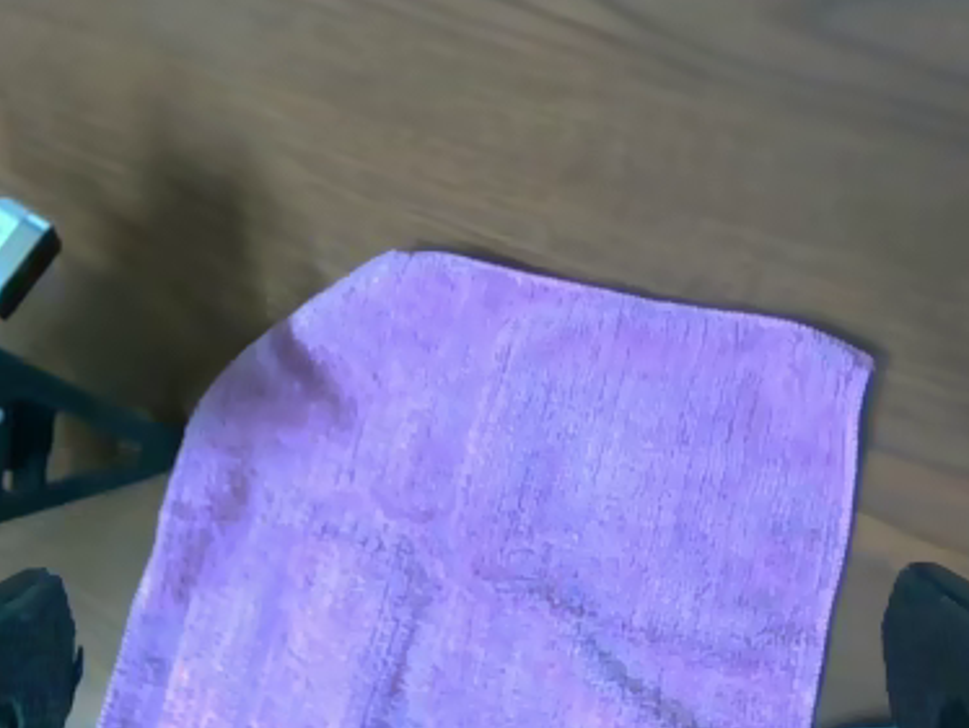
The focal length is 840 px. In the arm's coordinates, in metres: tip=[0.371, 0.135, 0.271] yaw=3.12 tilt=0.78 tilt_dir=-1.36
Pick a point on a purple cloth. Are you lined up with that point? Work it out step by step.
Purple cloth: pixel (488, 586)
Spot straight below the gripper: (616, 616)
Offset right in the picture ≈ -0.054 m
Offset up in the picture ≈ 0.012 m
Picture right, in the arm's axes = (cos(yaw), sin(yaw)) = (cos(3.12), sin(3.12)) = (-1.000, 0.022)
Picture up, in the arm's axes = (-sin(yaw), cos(yaw)) = (-0.022, -1.000)
Move = offset right * picture right + offset up * picture up = -0.054 * (-1.000, 0.022) + 0.012 * (-0.022, -1.000) = (0.054, -0.013) m
Goal = tip + move = (0.371, 0.135) + (0.054, -0.013) = (0.425, 0.122) m
Distance to move = sqrt(0.054^2 + (-0.013)^2) = 0.056 m
Lined up (within 0.02 m)? 0.056 >= 0.02, so no
